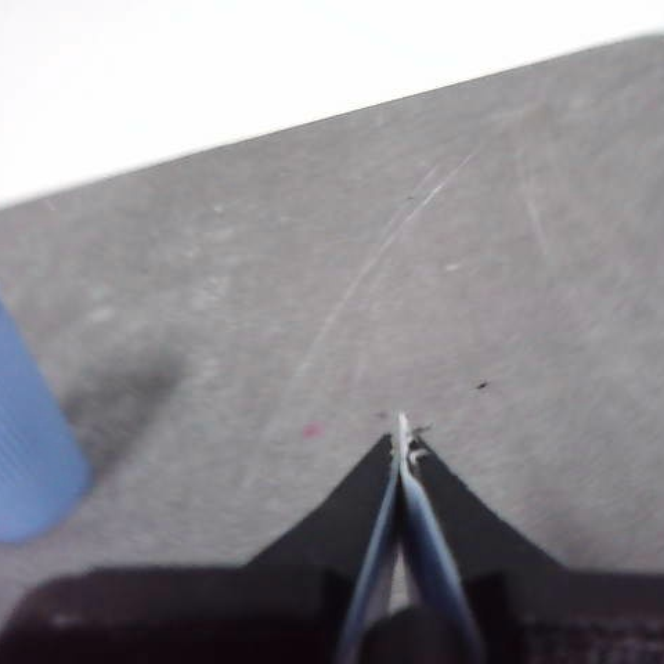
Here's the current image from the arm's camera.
forward distance from the gripper tips along the gripper's pointing direction to the blue tumbler at [18, 466]: 4.8in.
gripper-frame vertical shift to the blue tumbler at [18, 466]: Down by 3.3in.
the blue tumbler at [18, 466] horizontal side vs hand: Left.
